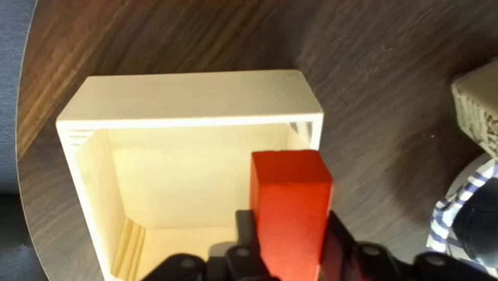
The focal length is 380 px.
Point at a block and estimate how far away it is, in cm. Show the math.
Location: (291, 211)
Opposite edges: (255, 222), (327, 222)
Size in pixels = 327 - 255 = 72 px
Real size: about 2.9 cm
Depth = focal length * real size / size in pixels = 380 * 2.9 / 72 = 15.3 cm
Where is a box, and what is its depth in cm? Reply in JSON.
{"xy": [191, 100], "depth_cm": 20.0}
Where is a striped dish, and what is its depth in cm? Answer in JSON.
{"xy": [439, 226], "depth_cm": 27.5}
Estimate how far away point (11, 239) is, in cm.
97.3
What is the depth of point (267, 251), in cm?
15.6
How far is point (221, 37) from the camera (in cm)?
22.1
